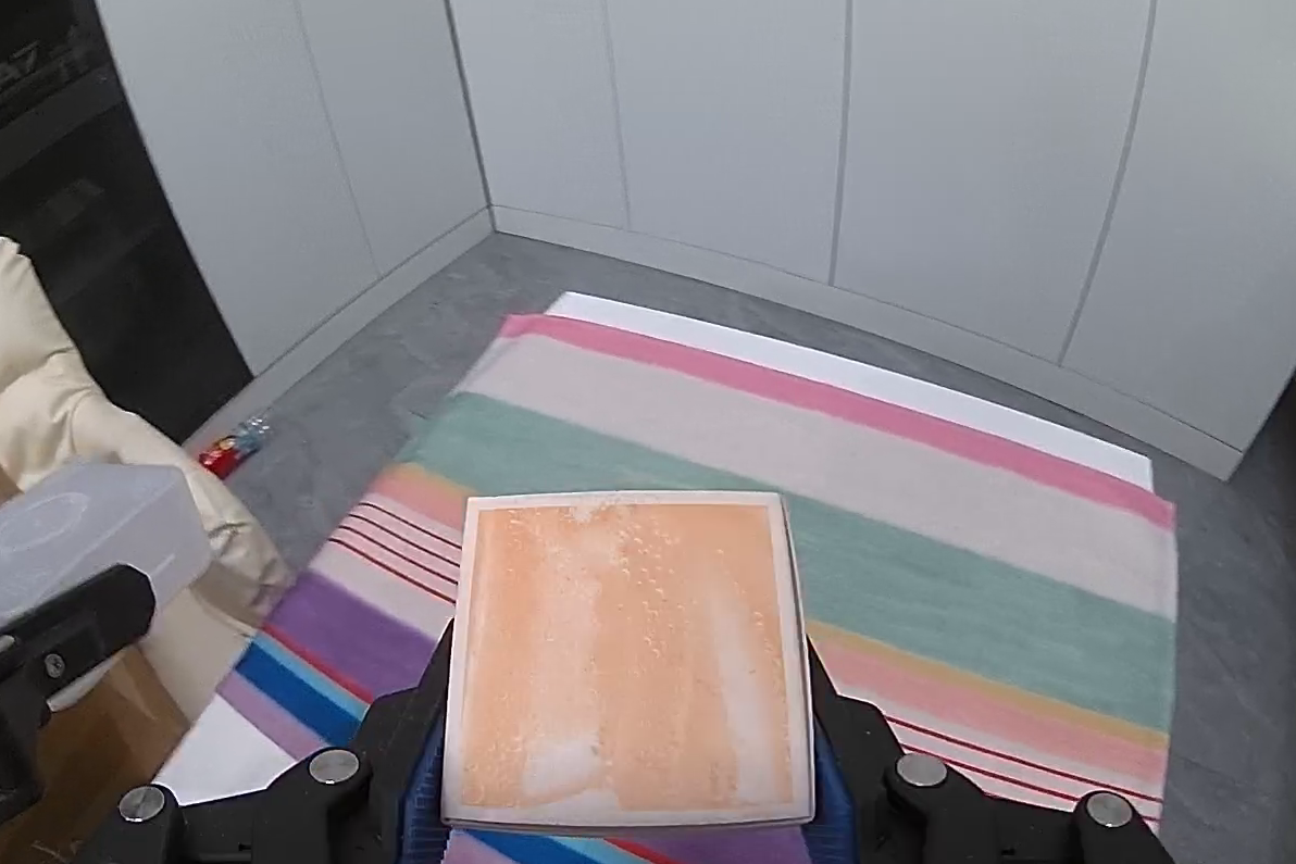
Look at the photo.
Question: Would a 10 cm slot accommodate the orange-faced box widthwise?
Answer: yes

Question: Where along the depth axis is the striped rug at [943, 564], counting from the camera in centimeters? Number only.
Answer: 38.5

